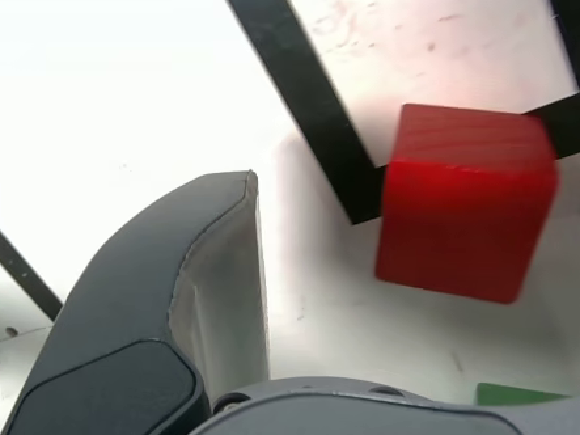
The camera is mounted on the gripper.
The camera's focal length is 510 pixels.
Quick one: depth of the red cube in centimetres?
12.1 centimeters.

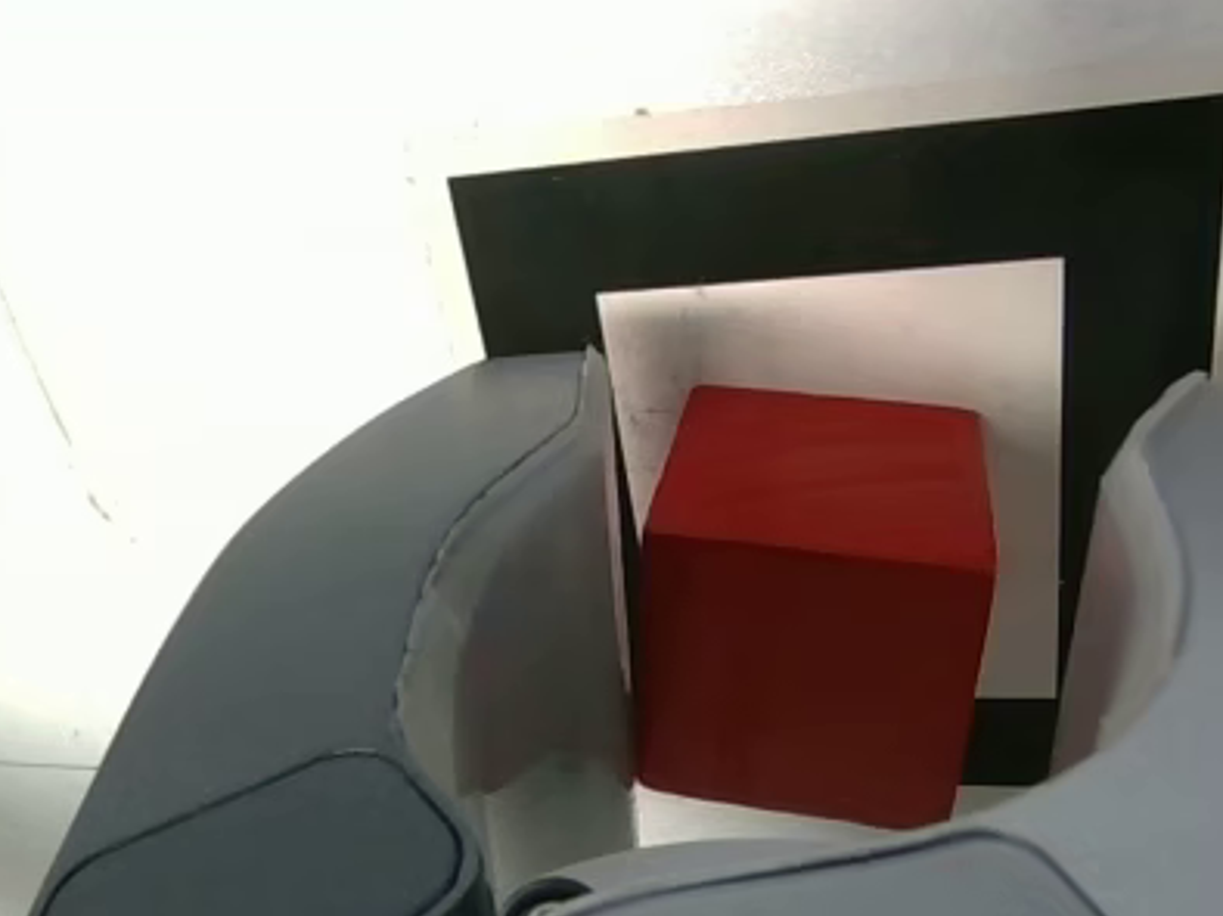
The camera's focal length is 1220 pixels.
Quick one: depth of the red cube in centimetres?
13.5 centimeters.

